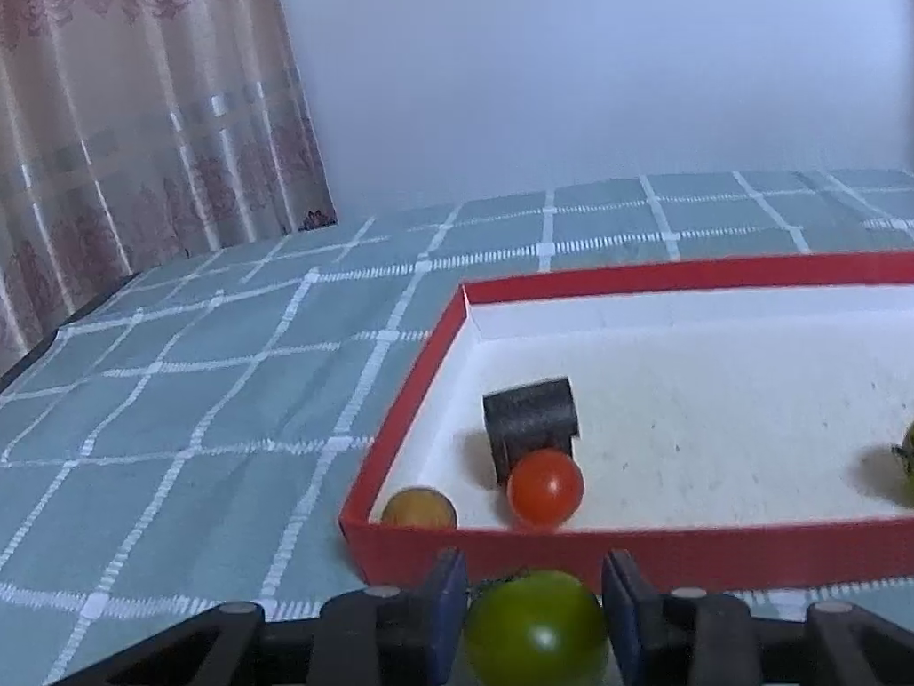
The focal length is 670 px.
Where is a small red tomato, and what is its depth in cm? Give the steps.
Location: (544, 483)
Edge pixels: (514, 468), (576, 509)
Size in the image = √((576 - 514)² + (509 - 468)²) = 74 px
Real size ≈ 2.5 cm
Depth = focal length · real size / size in the image = 670 · 2.5 / 74 = 22.6 cm
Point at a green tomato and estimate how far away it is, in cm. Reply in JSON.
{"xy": [535, 632], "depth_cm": 13.0}
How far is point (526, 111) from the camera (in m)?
1.07
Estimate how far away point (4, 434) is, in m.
0.36
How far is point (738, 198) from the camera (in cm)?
52.0
